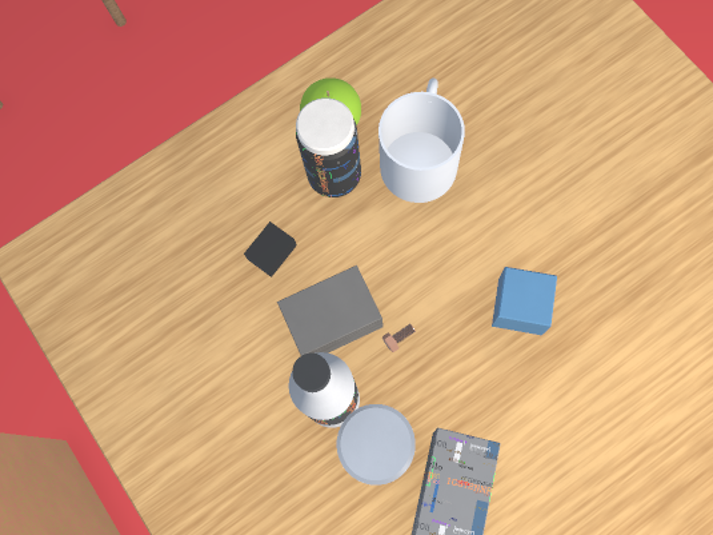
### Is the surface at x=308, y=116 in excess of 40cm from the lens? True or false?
true

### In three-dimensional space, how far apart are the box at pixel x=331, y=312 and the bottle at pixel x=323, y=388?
roughly 18.9cm

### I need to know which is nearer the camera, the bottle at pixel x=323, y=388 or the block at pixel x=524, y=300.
the bottle

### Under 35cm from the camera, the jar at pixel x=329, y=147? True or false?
false

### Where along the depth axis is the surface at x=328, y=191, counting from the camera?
roughly 88.4cm

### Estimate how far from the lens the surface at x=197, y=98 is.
roughly 194.7cm

